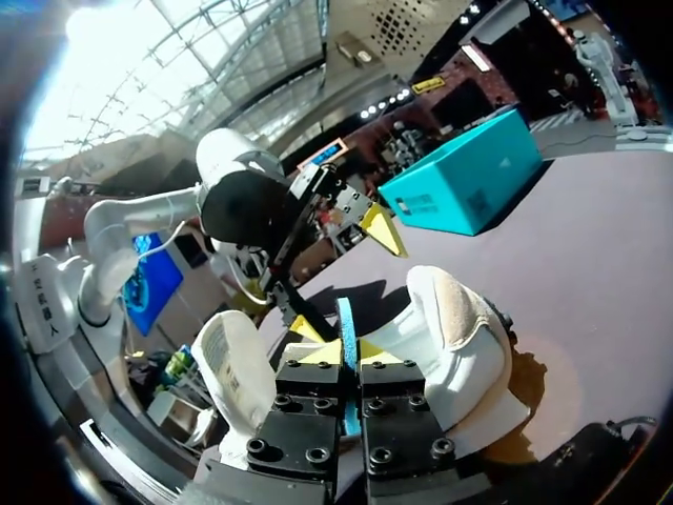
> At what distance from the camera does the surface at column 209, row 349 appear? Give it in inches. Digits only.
3.6
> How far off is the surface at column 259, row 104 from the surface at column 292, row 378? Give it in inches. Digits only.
252.9
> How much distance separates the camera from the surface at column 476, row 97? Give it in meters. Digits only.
3.897
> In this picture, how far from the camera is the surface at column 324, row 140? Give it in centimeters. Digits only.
594.0
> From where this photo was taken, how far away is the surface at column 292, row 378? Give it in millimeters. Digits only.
73
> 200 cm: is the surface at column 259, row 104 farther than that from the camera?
Yes.
